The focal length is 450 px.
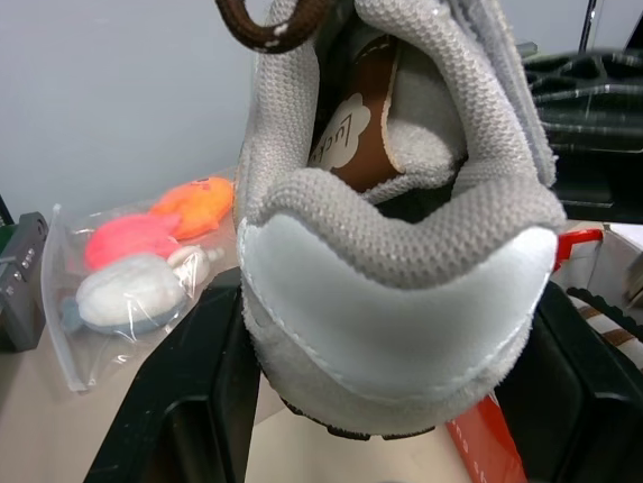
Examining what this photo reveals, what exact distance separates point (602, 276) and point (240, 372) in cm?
32.4

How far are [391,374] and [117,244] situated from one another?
1.418 ft

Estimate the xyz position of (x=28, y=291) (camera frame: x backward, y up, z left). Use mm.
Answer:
(-384, -43, 252)

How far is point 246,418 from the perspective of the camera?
73 millimetres

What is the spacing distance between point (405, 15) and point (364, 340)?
4.5cm

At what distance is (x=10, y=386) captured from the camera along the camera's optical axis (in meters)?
0.339

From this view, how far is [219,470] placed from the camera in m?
0.065

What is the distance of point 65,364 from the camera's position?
0.341 meters

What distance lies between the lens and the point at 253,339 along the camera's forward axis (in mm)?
74

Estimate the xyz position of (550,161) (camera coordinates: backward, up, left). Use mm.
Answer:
(-64, 12, -33)

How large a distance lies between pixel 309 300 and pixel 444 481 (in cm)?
24.2

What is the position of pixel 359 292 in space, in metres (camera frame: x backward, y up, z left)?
(-0.057, -0.007, -0.005)

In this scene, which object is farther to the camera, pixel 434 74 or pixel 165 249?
pixel 165 249

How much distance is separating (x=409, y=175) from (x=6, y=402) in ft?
1.243

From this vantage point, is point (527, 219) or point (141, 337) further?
point (141, 337)

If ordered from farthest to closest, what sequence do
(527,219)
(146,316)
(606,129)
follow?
(146,316), (606,129), (527,219)

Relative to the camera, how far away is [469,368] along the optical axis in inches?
2.38

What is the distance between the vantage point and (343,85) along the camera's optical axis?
7.9 centimetres

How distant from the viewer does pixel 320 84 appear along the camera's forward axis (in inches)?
3.17

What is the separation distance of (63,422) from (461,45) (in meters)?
0.352

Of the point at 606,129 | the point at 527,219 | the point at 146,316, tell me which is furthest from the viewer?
the point at 146,316

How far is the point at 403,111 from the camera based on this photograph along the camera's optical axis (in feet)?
0.230
